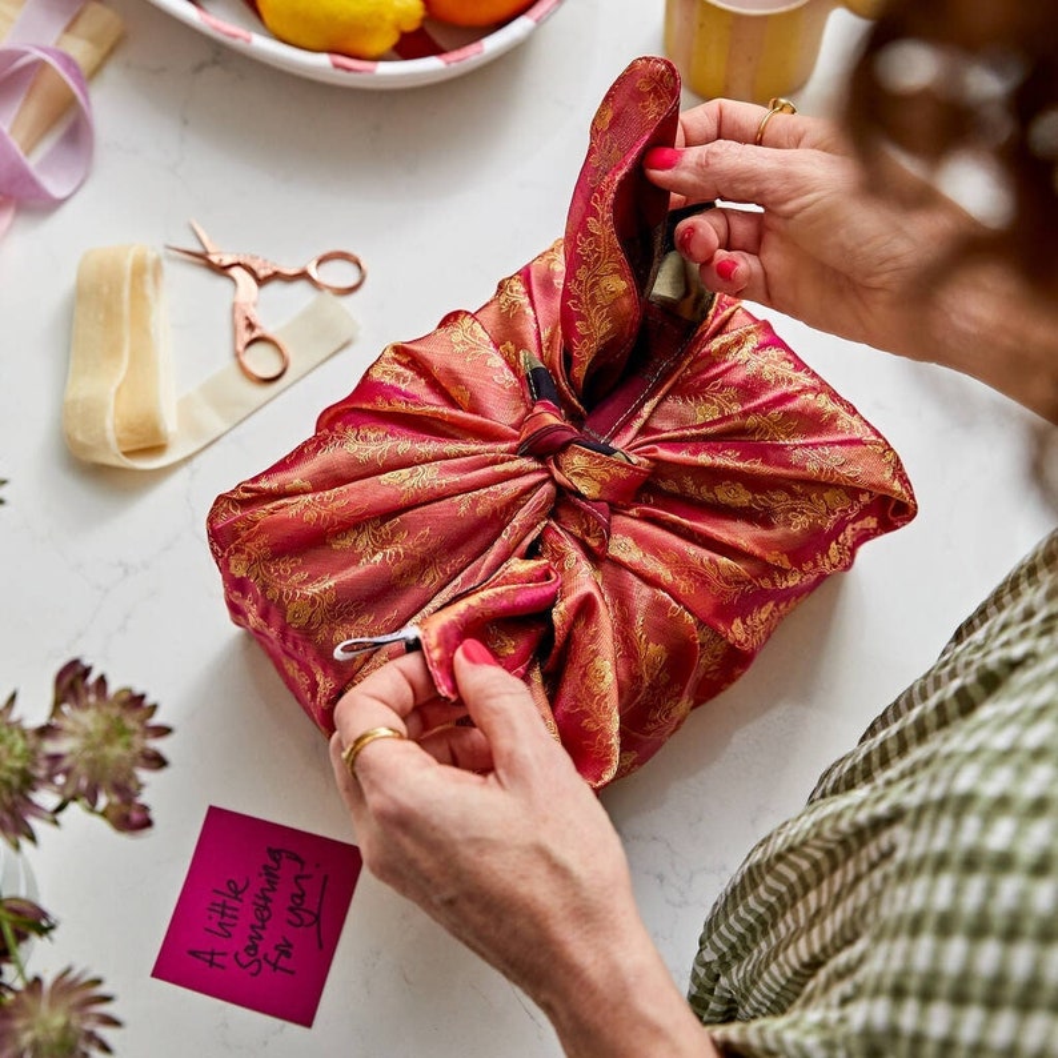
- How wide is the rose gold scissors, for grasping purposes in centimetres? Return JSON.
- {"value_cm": 5.6}
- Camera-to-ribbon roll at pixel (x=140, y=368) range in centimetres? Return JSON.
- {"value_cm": 83.0}
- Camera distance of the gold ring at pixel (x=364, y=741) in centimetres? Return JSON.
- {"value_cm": 61.0}
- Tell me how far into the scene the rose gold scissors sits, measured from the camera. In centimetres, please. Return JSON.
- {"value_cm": 84.7}
